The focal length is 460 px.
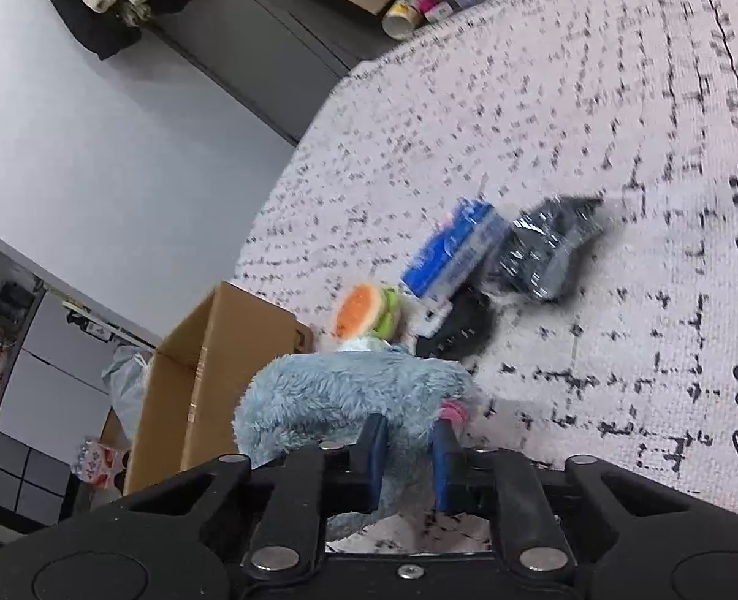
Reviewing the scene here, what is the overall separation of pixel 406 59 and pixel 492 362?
20.02 inches

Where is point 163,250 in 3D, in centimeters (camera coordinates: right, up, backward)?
(-69.4, 17.0, -143.1)

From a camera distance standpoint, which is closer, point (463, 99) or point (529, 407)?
point (529, 407)

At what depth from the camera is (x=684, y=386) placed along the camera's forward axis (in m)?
0.154

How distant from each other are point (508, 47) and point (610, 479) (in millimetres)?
458

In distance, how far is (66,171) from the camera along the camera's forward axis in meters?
1.196

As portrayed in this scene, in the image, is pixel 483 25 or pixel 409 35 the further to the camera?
pixel 409 35

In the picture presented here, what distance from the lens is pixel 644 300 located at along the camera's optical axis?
18.4 cm

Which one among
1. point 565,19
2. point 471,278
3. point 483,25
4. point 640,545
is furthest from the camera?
point 483,25

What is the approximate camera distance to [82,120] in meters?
1.219

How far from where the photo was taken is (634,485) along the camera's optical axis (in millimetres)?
70

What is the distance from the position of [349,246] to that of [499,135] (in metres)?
0.166

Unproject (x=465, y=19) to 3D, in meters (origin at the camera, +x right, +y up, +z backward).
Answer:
(0.119, 0.374, -0.518)

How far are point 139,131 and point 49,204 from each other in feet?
1.314

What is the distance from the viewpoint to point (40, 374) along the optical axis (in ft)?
6.659

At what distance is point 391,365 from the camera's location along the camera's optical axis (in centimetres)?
16.1

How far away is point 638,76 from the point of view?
0.249 meters

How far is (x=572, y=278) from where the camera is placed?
0.704 feet

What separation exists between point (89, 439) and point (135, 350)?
1034 millimetres

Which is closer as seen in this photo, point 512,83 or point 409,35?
point 512,83

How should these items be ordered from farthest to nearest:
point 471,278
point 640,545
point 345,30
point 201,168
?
point 201,168, point 345,30, point 471,278, point 640,545

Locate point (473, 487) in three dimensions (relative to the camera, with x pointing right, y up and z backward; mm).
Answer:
(21, -38, -86)

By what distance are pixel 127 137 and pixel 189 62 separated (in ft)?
1.292
